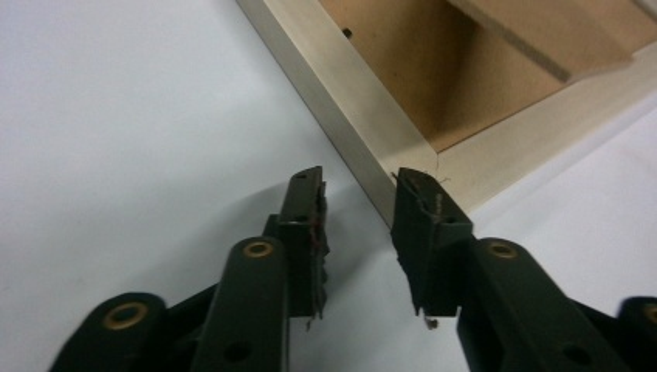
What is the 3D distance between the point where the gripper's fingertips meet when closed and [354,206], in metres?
0.010

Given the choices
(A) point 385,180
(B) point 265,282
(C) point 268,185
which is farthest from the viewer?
(C) point 268,185

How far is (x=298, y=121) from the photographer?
0.140m

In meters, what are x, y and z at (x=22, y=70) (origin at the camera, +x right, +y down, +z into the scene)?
(-0.114, -0.043, 0.124)

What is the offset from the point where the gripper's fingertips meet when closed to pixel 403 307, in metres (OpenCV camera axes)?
(0.016, 0.034, 0.002)

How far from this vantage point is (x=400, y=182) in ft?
0.295

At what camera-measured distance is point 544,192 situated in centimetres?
15.0

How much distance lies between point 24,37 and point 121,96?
0.150ft

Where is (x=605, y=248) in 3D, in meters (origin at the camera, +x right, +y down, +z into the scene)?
(0.119, 0.027, 0.144)

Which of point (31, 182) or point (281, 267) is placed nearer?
point (281, 267)

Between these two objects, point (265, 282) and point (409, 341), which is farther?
point (409, 341)

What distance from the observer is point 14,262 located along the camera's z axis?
98mm

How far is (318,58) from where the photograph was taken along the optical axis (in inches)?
4.57

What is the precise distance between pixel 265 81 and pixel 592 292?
0.160 metres

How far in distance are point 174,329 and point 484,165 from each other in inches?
3.85

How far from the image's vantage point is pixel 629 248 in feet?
0.480

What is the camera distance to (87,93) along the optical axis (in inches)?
4.95

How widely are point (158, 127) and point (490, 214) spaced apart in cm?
12.7

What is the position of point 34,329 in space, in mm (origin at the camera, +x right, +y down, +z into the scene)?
(-81, 39, 92)

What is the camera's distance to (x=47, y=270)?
0.324 ft

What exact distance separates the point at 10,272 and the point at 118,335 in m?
0.074

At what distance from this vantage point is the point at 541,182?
0.487 ft

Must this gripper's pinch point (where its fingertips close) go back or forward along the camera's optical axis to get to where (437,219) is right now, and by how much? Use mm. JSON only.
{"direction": "back", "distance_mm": 39}

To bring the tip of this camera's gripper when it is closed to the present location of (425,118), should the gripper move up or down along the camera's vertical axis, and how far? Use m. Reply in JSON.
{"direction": "up", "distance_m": 0.036}

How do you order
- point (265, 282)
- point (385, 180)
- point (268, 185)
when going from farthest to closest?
point (268, 185), point (385, 180), point (265, 282)

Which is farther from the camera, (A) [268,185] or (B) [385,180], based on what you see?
(A) [268,185]

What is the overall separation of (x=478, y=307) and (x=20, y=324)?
11.8cm
